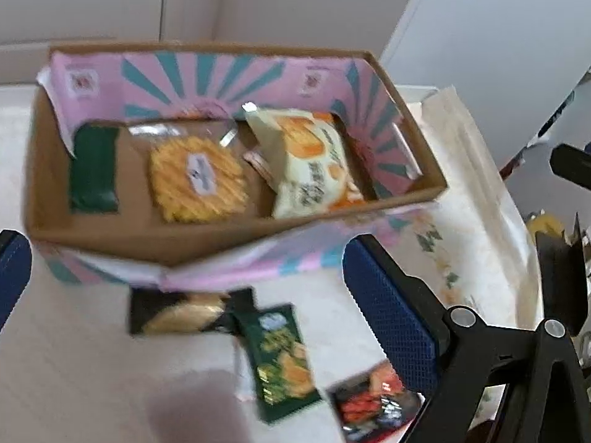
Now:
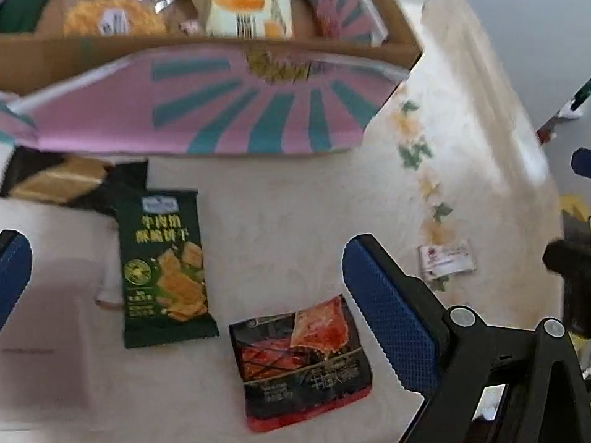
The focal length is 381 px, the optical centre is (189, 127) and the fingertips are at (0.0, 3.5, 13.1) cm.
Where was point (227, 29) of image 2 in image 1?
[304, 180]
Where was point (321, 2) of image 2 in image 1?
[353, 124]
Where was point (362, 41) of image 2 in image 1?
[398, 171]
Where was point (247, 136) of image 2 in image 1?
[320, 257]
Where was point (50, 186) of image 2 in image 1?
[180, 320]
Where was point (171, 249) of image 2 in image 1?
[285, 350]
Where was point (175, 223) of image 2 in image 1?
[286, 333]
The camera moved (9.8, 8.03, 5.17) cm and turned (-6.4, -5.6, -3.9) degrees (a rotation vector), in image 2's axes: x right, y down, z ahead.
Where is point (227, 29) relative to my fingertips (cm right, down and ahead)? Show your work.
In image 1: (304, 180)
Lens distortion: small
With the camera's turn undone = (304, 180) rotated by (6.4, 5.6, 3.9) degrees = (342, 147)
Parallax in y = 147 - 29 = 118 px
Pixels from centre = 147 - 127 = 20 px
Depth = (focal length * move down - pixels from centre * move ahead) / parallax = (381 * 8.03 - 20 * 5.17) / 118 = (3059.43 - 103.4) / 118 = 2956.03 / 118 = 25.1 cm
Right of the camera: about 2.6 cm
Down from the camera: about -6.6 cm
Offset = (right, down, depth) - fingertips = (2.6, -6.6, 25.1) - (0.0, 3.5, 13.1) = (2.6, -10.1, 12.0) cm
If I closed now, would that point be between the fingertips? no
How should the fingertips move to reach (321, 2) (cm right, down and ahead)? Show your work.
In image 1: (353, 124)
Lens distortion: too large to triangulate
Estimated depth: about 31.5 cm
Right of the camera: about 11.9 cm
Down from the camera: about -11.2 cm
Offset = (right, down, depth) - fingertips = (11.9, -11.2, 31.5) - (0.0, 3.5, 13.1) = (11.9, -14.7, 18.4) cm
If I closed now, would that point be between the fingertips? no
